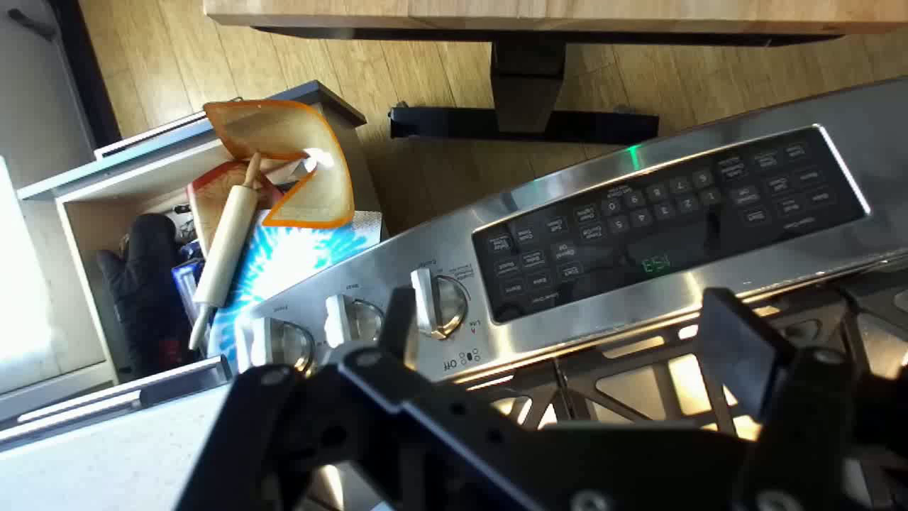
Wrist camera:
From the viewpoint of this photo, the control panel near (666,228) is 426 millimetres away.
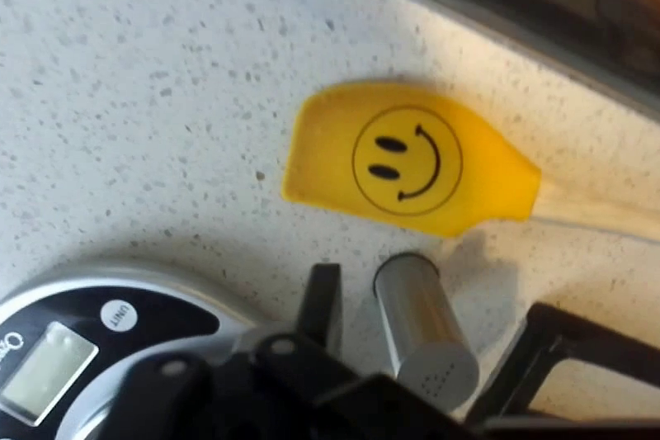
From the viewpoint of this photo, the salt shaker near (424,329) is 235 millimetres away.
